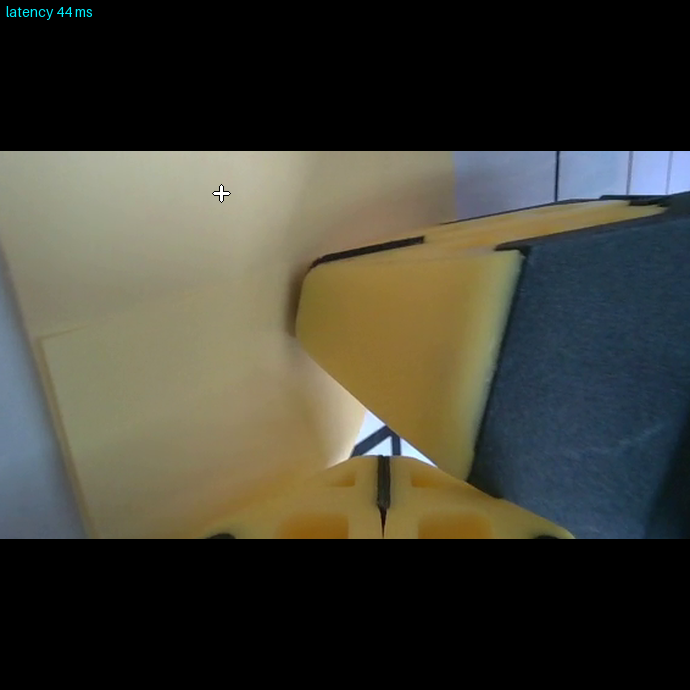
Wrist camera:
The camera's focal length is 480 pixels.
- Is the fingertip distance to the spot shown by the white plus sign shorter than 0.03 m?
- no
